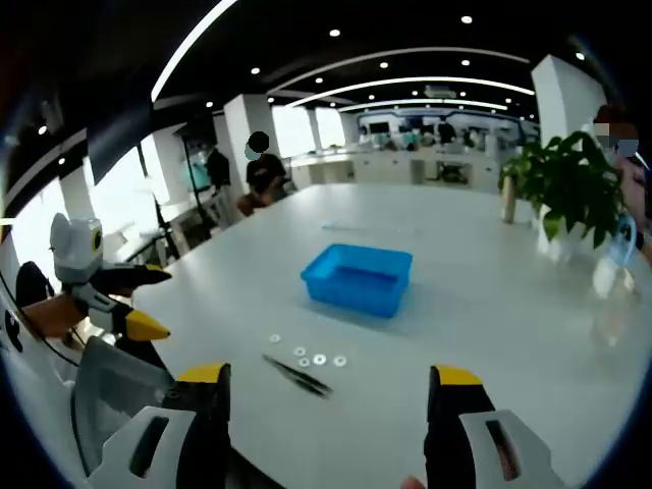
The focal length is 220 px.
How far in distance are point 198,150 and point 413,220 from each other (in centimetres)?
193.4

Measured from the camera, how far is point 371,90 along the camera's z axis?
13.551 feet

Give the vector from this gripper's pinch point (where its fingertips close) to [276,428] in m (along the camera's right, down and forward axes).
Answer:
(-0.065, 0.135, 0.064)

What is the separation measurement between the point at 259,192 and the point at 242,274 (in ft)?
6.71

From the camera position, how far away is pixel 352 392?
0.734ft

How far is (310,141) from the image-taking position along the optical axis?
494.7 cm

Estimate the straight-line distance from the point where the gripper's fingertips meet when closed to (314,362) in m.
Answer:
0.17

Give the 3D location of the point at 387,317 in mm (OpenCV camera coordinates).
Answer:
(90, 90, 317)

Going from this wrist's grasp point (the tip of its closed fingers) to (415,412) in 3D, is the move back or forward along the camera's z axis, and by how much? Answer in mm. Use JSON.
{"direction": "forward", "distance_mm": 59}

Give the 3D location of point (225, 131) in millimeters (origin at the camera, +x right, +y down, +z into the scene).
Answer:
(-2184, -2695, 3593)

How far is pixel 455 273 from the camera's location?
377 mm

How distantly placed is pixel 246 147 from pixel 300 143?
6.488 feet

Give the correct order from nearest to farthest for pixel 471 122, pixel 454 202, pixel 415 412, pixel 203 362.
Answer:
pixel 415 412 < pixel 203 362 < pixel 454 202 < pixel 471 122

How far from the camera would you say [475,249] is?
17.16 inches

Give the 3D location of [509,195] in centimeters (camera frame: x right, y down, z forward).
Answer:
(57.9, -20.6, 48.6)

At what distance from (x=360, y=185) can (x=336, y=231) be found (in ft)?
1.90

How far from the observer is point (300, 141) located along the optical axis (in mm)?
4708

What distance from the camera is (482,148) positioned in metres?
3.42

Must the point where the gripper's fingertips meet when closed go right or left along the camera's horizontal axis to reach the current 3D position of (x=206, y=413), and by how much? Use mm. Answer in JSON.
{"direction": "left", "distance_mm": 53}

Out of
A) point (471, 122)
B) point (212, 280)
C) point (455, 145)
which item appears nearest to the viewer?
point (212, 280)

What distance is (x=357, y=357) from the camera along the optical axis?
26.8 cm

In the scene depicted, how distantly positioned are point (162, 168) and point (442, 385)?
15.100ft

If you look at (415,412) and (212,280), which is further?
(212,280)

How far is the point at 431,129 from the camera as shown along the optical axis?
4197mm

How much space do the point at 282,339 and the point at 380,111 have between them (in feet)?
20.07

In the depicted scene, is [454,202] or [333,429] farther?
[454,202]

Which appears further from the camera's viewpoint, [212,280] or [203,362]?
[212,280]
